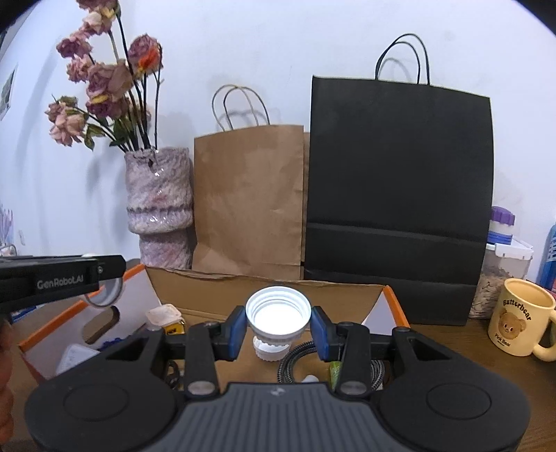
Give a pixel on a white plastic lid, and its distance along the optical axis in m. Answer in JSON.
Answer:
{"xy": [278, 315], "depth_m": 0.139}

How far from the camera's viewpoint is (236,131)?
37.7cm

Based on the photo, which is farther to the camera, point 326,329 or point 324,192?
point 324,192

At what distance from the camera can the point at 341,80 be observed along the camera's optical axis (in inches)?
10.58

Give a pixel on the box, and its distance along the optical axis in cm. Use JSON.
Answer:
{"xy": [226, 292], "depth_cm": 31.7}

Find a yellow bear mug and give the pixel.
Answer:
[521,322]

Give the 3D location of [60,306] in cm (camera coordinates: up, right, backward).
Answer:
(-9.5, -37.6, -31.7)

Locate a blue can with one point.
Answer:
(551, 254)

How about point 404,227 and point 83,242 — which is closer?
point 404,227

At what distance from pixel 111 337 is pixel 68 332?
0.063m

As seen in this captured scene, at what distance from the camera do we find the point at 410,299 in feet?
1.017

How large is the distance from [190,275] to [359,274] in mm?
218

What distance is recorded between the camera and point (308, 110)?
1.254 ft

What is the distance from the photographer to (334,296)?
28.9cm

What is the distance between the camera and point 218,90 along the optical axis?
407 millimetres

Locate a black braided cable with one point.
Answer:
(292, 359)

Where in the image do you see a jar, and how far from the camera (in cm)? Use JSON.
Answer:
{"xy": [500, 261], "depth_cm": 26.2}

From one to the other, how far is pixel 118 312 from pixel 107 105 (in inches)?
11.65

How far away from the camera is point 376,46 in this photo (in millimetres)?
311

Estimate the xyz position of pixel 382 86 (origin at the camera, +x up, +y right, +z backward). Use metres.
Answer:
(0.205, 0.129, -0.255)

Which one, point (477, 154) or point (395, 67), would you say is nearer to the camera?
point (477, 154)

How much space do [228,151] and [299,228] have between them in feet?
0.559

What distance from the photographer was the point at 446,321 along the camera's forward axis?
11.71 inches
